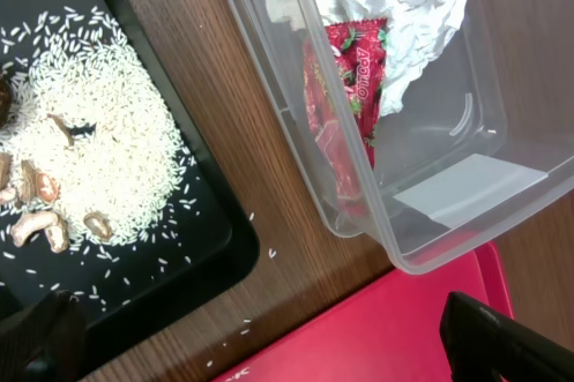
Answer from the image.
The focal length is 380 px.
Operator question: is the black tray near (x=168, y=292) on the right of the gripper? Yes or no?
No.

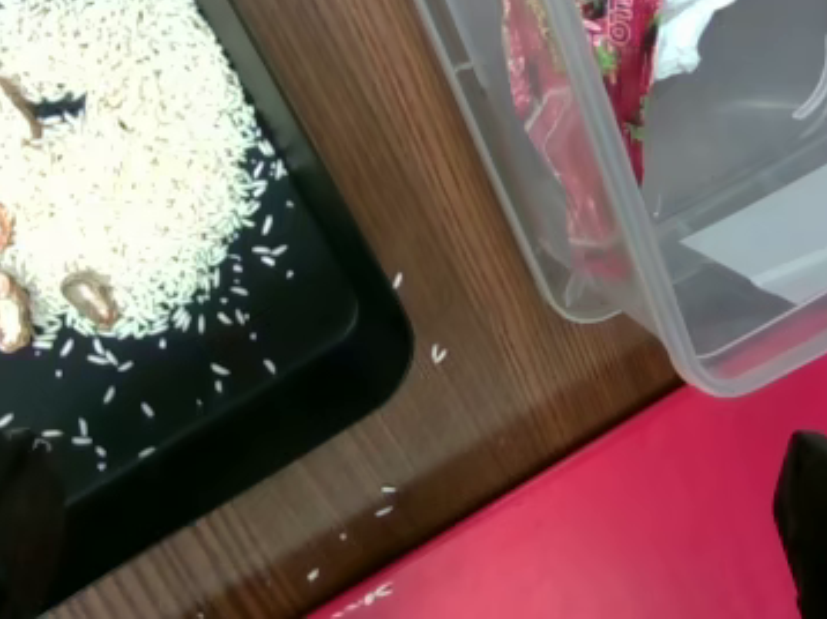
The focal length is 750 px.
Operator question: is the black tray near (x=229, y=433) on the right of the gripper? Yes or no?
No.

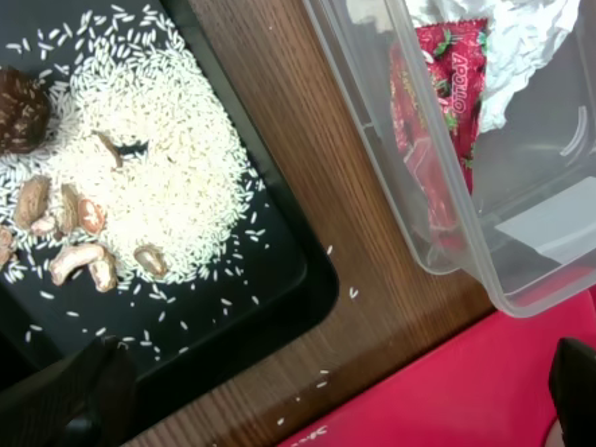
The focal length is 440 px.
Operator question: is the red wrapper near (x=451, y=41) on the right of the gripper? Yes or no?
Yes.

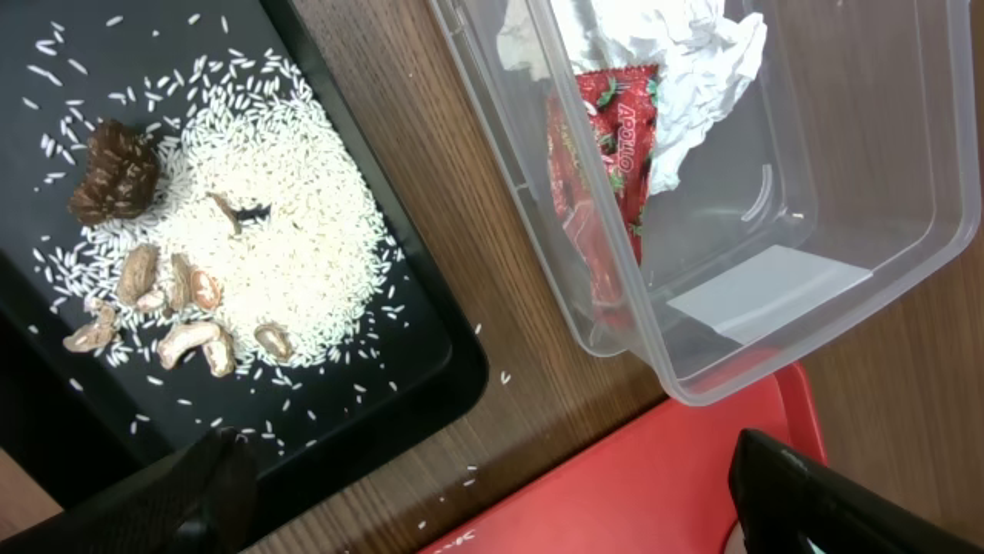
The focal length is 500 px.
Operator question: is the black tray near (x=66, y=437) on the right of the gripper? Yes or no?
No.

